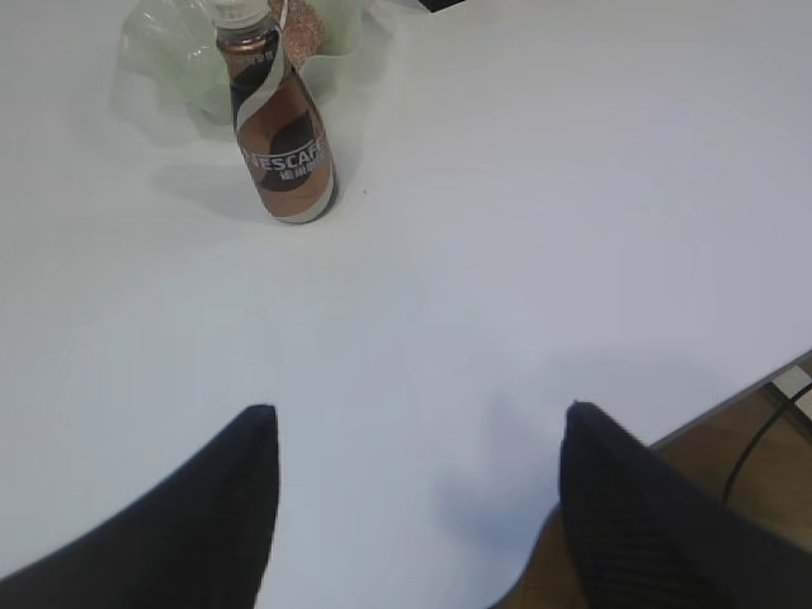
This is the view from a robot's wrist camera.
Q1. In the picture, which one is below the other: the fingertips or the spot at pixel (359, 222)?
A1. the fingertips

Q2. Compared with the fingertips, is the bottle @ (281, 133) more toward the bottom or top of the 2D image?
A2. top

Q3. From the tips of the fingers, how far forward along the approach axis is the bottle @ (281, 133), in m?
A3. 0.293 m

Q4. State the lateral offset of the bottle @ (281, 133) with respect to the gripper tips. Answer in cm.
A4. 8.2 cm to the left

